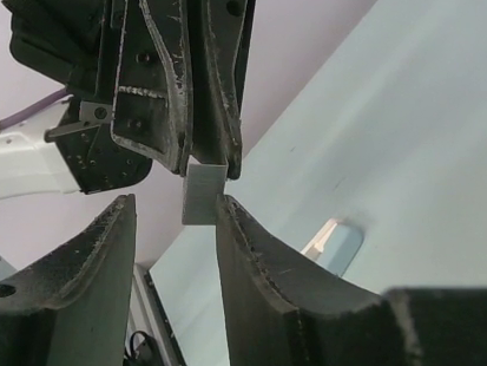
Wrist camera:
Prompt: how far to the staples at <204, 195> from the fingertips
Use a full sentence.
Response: The straight-line distance between the gripper tips and the staples at <204, 195> is 10 millimeters.

